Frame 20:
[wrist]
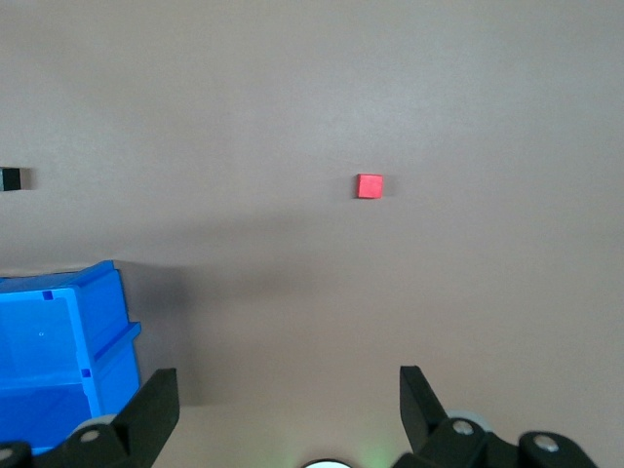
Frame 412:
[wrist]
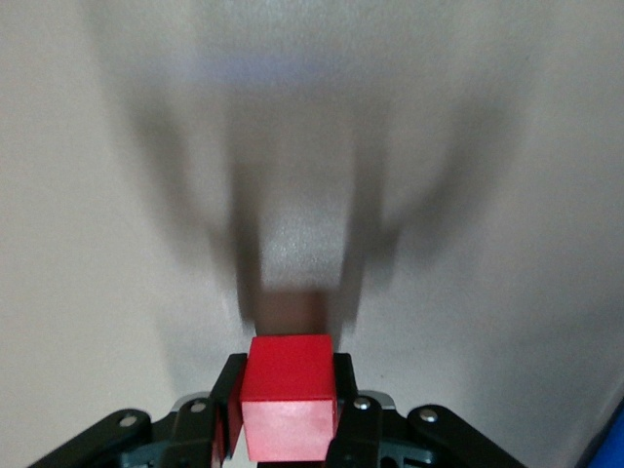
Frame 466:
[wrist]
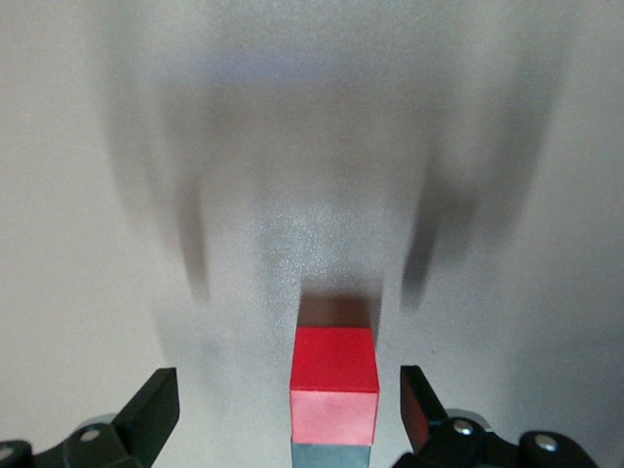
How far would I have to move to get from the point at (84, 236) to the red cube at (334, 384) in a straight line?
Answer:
about 122 millimetres
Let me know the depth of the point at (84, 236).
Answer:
about 161 millimetres
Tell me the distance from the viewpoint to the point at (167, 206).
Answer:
about 152 millimetres
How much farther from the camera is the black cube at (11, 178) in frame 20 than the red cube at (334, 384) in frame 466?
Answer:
455 millimetres
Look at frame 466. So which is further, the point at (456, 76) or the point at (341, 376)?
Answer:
the point at (341, 376)
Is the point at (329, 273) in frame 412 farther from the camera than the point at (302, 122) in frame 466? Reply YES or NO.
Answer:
YES
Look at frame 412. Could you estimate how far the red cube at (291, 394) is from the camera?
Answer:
about 138 millimetres
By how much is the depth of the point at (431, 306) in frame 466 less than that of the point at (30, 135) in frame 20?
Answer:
432 millimetres
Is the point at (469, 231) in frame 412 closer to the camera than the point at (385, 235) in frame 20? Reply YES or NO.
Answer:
YES
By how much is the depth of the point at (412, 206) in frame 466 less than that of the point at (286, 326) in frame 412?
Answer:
25 millimetres
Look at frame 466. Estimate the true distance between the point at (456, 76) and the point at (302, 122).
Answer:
about 54 millimetres
